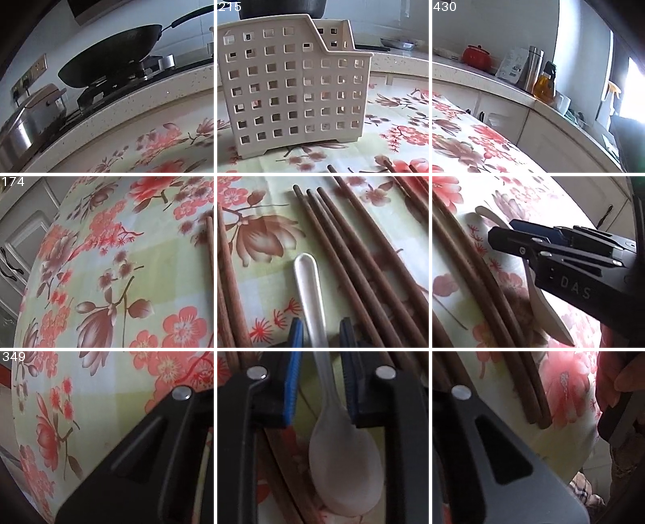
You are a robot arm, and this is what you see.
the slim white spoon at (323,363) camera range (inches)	5
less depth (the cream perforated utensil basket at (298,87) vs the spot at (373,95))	cream perforated utensil basket at (298,87)
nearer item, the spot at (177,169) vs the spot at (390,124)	spot at (177,169)
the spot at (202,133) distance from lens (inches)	12
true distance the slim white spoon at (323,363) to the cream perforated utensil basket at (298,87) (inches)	9
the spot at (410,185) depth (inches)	8
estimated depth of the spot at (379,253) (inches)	6
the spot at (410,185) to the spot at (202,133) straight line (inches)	12
